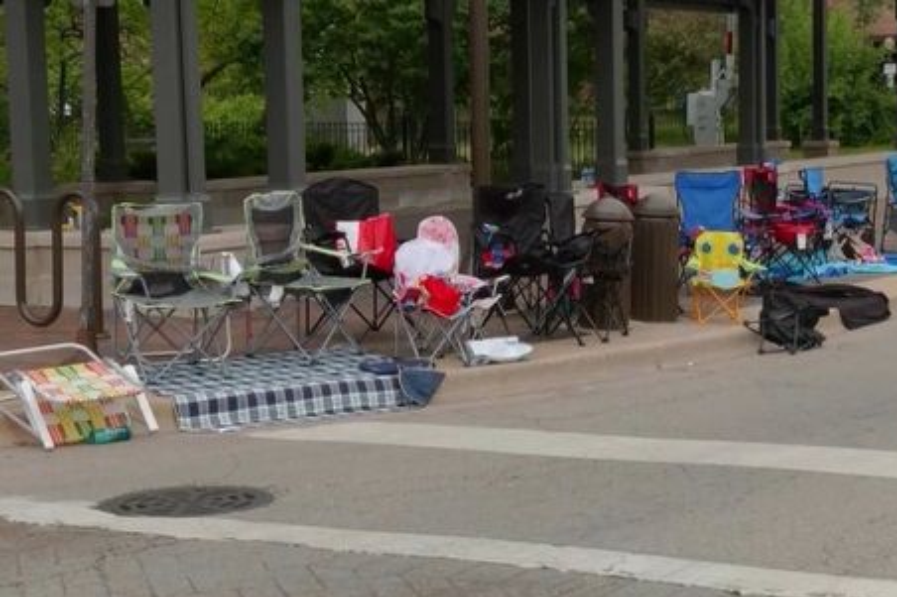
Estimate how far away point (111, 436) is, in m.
8.867
